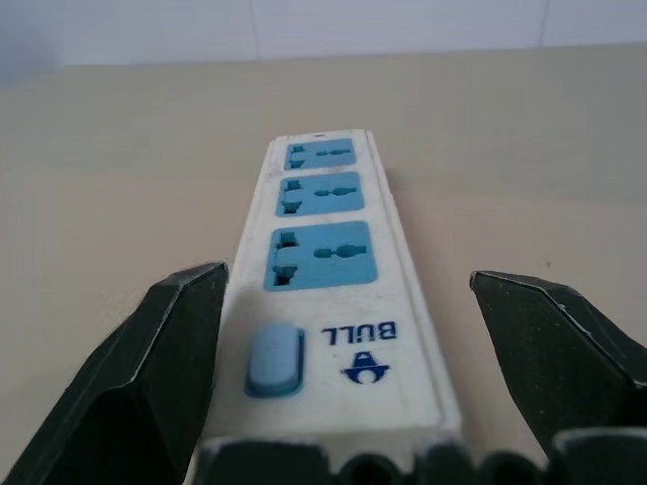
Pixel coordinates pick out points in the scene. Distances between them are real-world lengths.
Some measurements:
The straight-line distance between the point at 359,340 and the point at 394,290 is 0.021 m.
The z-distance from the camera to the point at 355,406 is 0.080 m.
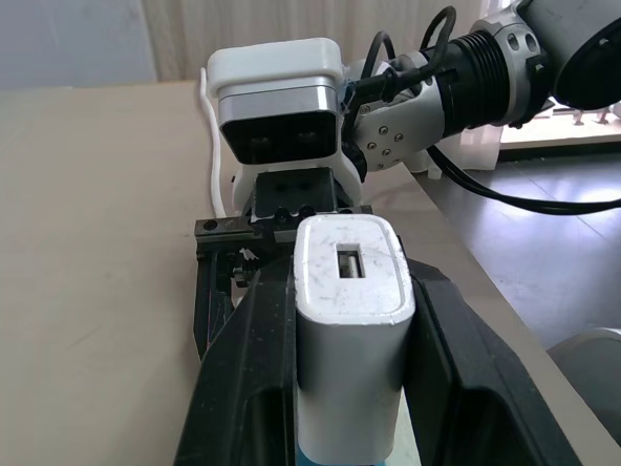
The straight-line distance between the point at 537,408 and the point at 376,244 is 0.043 m.
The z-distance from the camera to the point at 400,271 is 0.083 m.
